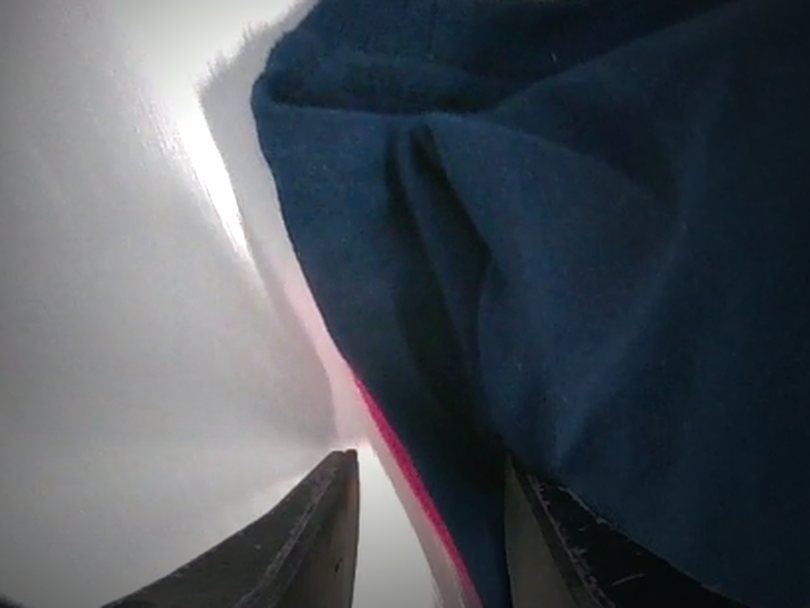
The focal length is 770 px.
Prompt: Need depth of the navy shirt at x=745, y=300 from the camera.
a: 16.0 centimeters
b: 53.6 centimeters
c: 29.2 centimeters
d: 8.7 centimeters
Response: a

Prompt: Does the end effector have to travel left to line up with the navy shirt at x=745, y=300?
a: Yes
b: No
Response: b

